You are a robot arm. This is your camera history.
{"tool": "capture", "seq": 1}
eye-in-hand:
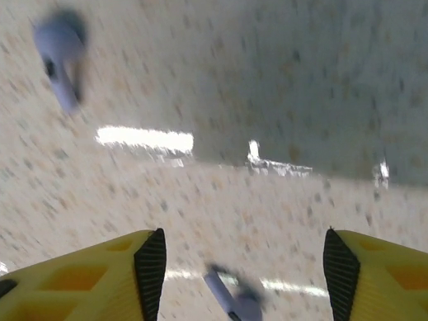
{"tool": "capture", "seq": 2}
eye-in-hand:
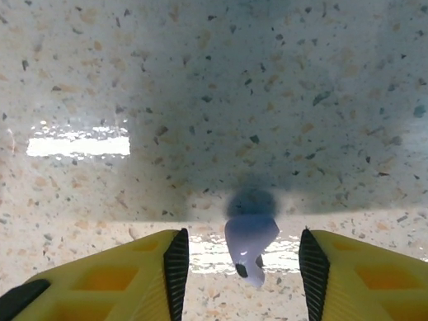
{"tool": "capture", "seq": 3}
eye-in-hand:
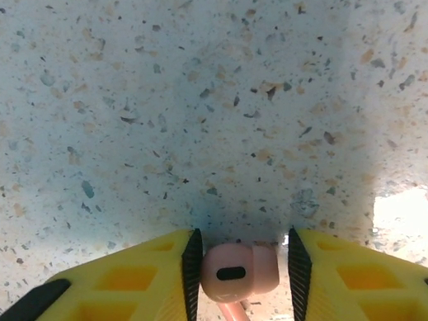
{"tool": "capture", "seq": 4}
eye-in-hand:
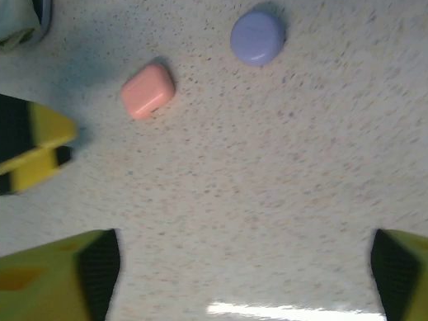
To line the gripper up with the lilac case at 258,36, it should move 0.5in to the right and 0.7in up.
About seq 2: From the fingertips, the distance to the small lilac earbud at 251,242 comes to 0.1in.
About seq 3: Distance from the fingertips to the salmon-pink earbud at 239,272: 0.5in.
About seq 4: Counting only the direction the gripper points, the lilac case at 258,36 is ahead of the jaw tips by 8.5in.
